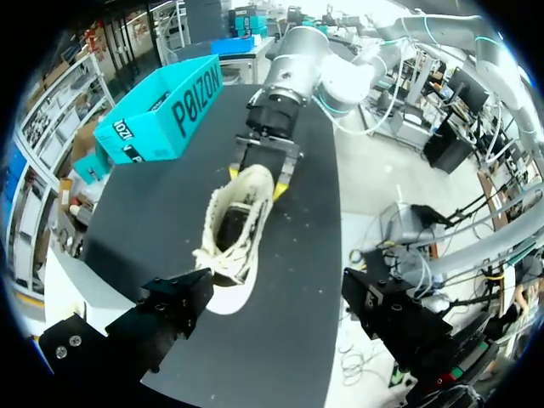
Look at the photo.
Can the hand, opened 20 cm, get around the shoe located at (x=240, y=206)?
yep

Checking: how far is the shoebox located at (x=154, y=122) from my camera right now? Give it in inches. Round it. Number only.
11

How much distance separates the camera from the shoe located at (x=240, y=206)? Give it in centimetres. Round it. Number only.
26

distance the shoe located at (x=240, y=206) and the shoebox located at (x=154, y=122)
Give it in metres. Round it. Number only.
0.28

